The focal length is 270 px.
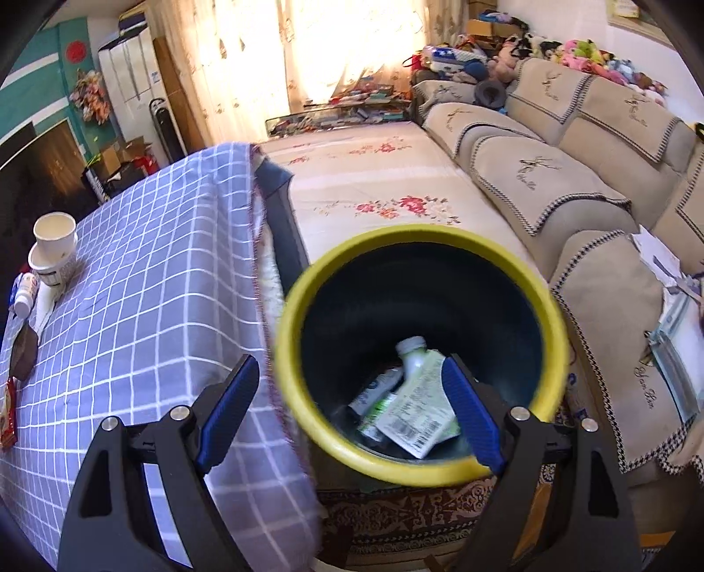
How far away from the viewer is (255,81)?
6.132 ft

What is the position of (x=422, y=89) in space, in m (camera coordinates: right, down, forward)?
(0.536, -1.471, 1.555)

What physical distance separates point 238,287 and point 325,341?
0.10 m

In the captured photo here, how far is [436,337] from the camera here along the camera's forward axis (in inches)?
13.22

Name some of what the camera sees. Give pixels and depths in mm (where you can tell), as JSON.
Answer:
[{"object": "barcode", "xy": [424, 441], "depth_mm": 264}, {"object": "brown tray", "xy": [21, 352]}, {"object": "beige sofa", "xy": [571, 176]}, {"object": "red wrapper", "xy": [9, 413]}, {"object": "white bottle", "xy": [411, 352], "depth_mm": 349}]

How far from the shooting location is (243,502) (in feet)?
0.33

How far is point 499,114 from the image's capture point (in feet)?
4.00

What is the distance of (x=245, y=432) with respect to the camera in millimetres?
143

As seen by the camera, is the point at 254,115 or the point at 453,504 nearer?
the point at 453,504

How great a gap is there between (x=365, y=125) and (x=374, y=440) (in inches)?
89.31

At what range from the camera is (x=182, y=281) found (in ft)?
0.60

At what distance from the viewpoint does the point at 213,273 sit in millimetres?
205

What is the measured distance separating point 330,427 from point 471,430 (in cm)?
10.2

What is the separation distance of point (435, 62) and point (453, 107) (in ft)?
1.88

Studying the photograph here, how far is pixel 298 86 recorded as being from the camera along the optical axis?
2007 millimetres

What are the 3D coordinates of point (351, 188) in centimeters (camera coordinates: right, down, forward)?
(1.0, -48.0, 124.1)

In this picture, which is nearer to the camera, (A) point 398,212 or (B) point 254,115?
(A) point 398,212

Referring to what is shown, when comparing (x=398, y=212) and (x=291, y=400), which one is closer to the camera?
(x=291, y=400)
